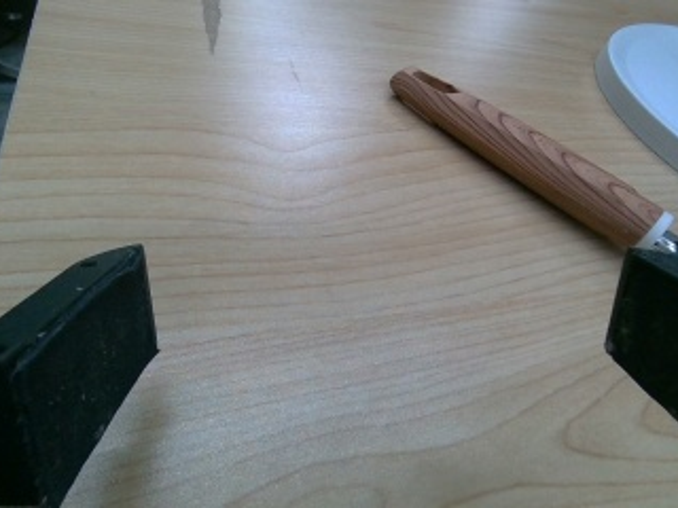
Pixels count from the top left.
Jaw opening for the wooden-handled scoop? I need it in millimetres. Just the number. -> 19
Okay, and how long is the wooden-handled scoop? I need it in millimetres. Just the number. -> 122
